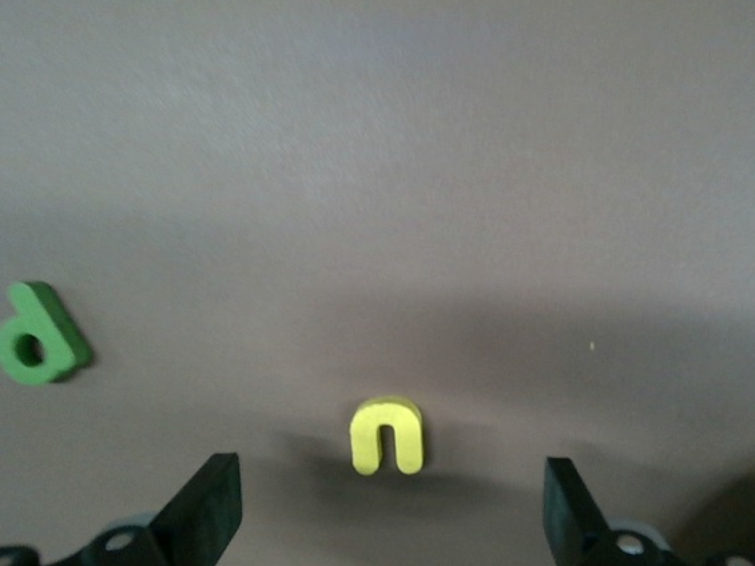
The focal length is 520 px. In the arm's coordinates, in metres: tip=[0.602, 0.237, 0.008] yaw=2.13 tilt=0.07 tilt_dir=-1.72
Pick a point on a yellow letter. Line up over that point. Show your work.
Yellow letter: at (396, 413)
Spot straight below the gripper: (399, 460)
Gap right in the picture: about -0.001 m
Gap up in the picture: about 0.017 m
Picture right, in the arm's axes = (cos(yaw), sin(yaw)) = (cos(2.13), sin(2.13)) = (-0.531, 0.848)
Picture up, in the arm's axes = (-sin(yaw), cos(yaw)) = (-0.848, -0.531)
Move = gap right * picture right + gap up * picture up = -0.001 * (-0.531, 0.848) + 0.017 * (-0.848, -0.531) = (-0.014, -0.010) m
Target = tip + move = (0.602, 0.237) + (-0.014, -0.010) = (0.588, 0.227) m
Length of the move = sqrt((-0.014)^2 + (-0.010)^2) = 0.017 m
Lined up already (within 0.02 m)? 0.017 < 0.02, so yes
